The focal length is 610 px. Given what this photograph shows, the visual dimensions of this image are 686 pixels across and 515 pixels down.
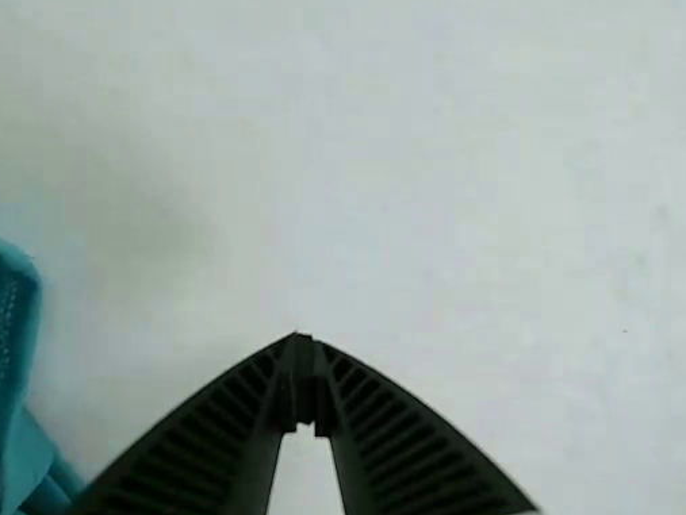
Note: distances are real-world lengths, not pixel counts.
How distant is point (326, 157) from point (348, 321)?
4.7 centimetres

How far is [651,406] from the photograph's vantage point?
0.594ft

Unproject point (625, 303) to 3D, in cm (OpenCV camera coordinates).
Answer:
(7.8, 1.3, 16.9)

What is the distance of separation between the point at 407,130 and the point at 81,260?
0.304 feet

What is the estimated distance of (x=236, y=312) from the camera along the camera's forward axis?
17.0 cm

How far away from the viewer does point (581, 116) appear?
15.0 cm

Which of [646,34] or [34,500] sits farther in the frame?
[34,500]

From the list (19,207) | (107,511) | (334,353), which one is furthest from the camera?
(19,207)

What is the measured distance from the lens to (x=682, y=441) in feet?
0.61

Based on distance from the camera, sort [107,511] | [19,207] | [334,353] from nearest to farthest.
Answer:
[107,511]
[334,353]
[19,207]

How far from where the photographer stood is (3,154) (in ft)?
0.51

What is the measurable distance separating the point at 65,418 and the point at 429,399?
0.11 m

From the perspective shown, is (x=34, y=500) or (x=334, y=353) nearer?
(x=334, y=353)

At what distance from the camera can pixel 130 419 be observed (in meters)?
0.18

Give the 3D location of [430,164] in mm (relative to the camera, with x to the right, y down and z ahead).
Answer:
(22, -24, 154)

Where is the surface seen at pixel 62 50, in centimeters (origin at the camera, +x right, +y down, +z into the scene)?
(-6.5, -4.8, 14.5)

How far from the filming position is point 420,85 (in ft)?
0.48

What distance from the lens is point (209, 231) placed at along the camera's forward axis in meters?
0.16

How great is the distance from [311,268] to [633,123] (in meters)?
0.09

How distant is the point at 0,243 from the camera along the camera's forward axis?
0.450ft

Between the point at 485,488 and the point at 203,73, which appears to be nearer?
the point at 485,488

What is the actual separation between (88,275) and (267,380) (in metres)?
0.08

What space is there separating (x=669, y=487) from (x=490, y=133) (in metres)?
0.13
